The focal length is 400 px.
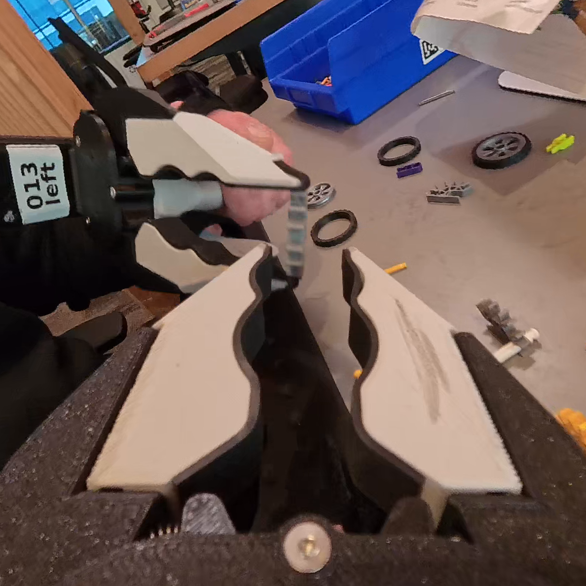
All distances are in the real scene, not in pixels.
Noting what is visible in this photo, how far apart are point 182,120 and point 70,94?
738mm

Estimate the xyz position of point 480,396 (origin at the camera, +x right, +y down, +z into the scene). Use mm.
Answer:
(37, 20, 76)

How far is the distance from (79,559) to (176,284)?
149mm

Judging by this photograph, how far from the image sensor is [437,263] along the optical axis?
11.17 inches

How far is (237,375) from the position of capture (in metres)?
0.083

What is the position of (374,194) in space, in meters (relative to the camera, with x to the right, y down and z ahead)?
(0.080, -0.096, 0.379)

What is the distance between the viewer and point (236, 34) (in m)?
0.816

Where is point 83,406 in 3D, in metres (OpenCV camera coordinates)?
(-0.039, 0.021, 0.077)

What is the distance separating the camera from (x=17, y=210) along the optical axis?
0.210 metres

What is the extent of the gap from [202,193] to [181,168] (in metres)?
0.059

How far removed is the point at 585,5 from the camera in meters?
0.247

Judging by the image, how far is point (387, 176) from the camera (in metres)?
0.391

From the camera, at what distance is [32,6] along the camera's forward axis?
5.050 metres

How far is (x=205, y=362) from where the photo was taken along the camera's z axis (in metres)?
0.086

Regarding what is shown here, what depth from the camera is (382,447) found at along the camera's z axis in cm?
6.9
